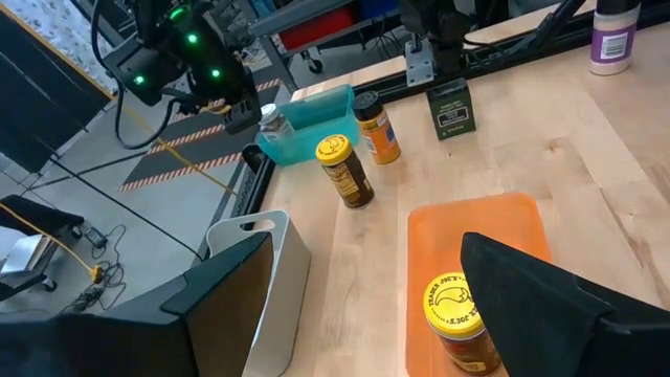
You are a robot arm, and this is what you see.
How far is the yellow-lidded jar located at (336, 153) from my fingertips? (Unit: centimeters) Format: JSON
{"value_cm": 34.2}
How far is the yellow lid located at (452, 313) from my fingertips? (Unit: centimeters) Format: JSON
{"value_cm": 16.8}
